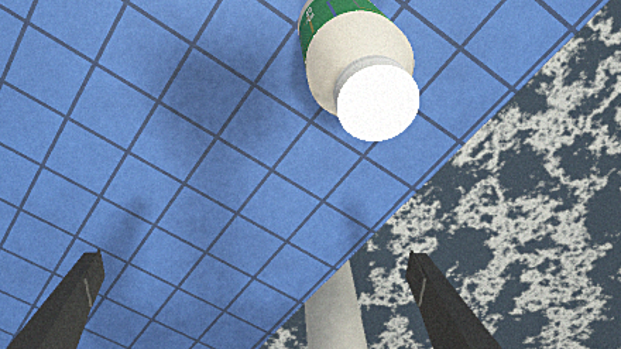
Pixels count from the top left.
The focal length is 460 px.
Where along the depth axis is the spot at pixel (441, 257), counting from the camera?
48.9 inches
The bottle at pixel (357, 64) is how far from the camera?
6.8 inches
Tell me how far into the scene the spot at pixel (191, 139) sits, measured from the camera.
12.5 inches
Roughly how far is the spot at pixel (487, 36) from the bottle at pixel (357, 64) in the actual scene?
6.3 inches
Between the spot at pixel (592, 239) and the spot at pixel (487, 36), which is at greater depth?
the spot at pixel (592, 239)
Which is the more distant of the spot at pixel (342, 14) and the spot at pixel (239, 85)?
the spot at pixel (239, 85)
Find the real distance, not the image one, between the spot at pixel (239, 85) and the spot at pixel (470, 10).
5.9 inches
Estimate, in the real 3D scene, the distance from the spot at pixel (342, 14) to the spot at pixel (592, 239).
49.5 inches
